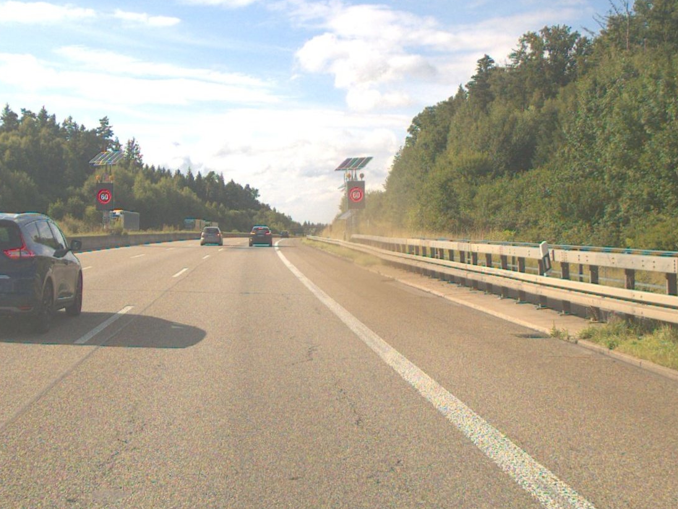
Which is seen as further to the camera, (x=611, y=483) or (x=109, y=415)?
(x=109, y=415)

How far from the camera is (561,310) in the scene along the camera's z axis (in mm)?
18026

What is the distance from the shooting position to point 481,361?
11990 mm

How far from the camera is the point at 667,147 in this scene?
186 feet

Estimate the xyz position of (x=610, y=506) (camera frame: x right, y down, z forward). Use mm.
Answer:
(1518, 1347, 5809)

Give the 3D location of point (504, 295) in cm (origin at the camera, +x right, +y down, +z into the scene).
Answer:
(345, 80, 2139)

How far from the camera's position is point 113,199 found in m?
77.2

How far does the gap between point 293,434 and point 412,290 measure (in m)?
18.1

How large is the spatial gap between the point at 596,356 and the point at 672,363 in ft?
5.06

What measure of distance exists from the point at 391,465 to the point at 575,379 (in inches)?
182

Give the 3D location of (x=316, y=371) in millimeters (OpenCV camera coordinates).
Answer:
(-249, 1196, 10839)

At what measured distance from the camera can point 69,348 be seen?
12.4 metres

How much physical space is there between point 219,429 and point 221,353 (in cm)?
461

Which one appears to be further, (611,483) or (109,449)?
(109,449)

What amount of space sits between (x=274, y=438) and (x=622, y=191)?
196 feet

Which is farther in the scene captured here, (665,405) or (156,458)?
(665,405)

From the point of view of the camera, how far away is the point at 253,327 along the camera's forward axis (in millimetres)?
15511

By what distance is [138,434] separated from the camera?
7.40 m

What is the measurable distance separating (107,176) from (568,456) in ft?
241

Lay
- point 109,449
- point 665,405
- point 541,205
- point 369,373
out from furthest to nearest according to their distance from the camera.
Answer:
1. point 541,205
2. point 369,373
3. point 665,405
4. point 109,449

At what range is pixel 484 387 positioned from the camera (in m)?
10.2

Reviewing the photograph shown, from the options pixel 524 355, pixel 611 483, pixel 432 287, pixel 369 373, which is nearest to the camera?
pixel 611 483

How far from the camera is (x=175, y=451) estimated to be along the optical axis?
6.88 m
